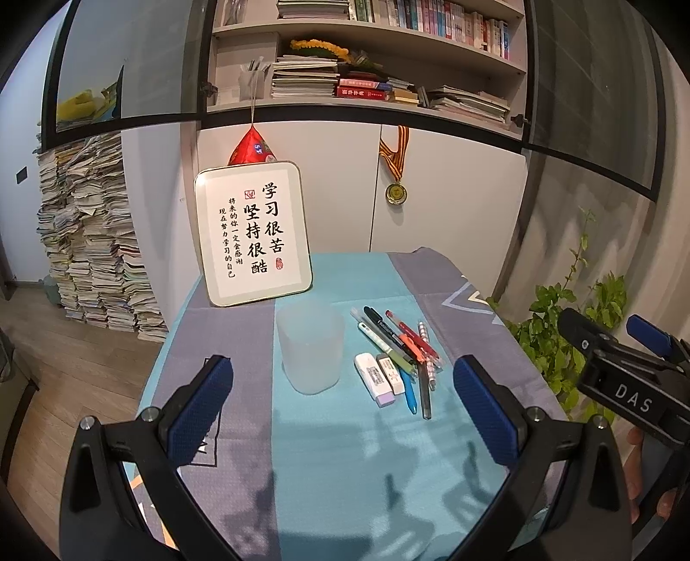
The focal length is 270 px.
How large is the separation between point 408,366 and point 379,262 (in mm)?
312

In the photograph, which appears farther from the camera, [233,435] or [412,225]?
[412,225]

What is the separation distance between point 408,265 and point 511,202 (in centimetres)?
53.0

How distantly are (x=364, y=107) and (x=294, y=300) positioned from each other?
55.5 centimetres

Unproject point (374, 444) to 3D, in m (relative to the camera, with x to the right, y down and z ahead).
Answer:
(0.031, 0.178, 0.250)

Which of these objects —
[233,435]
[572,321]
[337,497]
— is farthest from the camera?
[233,435]

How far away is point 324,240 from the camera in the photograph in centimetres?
80.1

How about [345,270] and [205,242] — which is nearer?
[205,242]

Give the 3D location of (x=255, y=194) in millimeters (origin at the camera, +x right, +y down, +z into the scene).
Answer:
(-160, -153, 426)

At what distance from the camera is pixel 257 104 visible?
0.57 metres

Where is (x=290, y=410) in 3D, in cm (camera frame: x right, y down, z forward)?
(-6.7, 15.2, 28.1)

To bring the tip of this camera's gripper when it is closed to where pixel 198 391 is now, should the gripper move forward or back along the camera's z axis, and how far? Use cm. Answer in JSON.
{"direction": "back", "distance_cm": 5.3}

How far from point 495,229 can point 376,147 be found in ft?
1.68

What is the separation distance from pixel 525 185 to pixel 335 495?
1.00 m

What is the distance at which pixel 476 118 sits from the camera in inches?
28.01

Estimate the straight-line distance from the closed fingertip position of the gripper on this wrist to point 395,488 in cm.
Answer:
19.5

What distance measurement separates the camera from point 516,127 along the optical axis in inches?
26.51

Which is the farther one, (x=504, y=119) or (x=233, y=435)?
(x=504, y=119)

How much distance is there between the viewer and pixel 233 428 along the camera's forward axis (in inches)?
9.75

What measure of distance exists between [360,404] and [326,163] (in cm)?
60.9

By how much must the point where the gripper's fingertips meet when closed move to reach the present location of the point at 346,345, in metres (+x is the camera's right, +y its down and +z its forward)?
(0.000, 0.058, 0.251)

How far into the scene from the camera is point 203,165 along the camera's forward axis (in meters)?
0.63

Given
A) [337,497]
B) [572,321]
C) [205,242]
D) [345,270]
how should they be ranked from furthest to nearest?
[345,270] → [205,242] → [337,497] → [572,321]

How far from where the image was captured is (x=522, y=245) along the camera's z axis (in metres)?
0.87

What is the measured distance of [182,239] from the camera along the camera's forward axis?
0.69m

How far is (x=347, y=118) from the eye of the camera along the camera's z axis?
63.1 centimetres

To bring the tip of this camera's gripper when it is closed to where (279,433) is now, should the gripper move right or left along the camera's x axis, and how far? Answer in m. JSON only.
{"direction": "left", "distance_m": 0.074}
